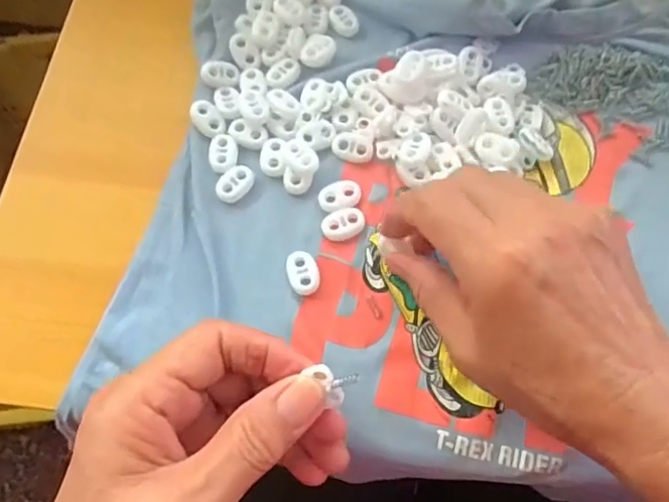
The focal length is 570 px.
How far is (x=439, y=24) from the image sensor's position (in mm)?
332

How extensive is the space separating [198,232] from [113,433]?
5.00 inches

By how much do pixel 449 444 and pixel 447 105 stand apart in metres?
0.17

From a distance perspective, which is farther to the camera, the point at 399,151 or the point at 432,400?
the point at 399,151

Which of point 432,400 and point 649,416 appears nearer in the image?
point 649,416

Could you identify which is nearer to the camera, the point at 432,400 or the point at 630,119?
the point at 432,400

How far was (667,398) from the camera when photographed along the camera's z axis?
0.654 ft

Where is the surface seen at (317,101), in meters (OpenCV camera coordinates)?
(-0.009, -0.083, 0.315)

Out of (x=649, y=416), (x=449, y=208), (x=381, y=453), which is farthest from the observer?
(x=381, y=453)

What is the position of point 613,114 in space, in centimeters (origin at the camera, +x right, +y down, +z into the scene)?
(15.8, -7.8, 32.2)

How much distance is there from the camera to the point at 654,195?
0.995ft

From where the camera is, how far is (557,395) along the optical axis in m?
0.20

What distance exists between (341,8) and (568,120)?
0.15m

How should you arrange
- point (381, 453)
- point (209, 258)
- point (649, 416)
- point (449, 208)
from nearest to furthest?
point (649, 416), point (449, 208), point (381, 453), point (209, 258)

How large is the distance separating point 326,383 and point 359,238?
10.2cm

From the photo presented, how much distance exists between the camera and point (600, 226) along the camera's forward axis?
0.22 m

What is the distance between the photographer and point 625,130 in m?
0.32

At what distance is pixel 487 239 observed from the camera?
21.0 cm

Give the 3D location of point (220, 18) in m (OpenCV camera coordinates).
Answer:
(-0.068, -0.138, 0.336)

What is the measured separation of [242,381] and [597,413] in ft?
0.44

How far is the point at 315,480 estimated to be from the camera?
0.739 feet

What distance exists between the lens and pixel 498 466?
0.26 m

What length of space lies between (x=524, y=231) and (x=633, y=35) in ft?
0.66
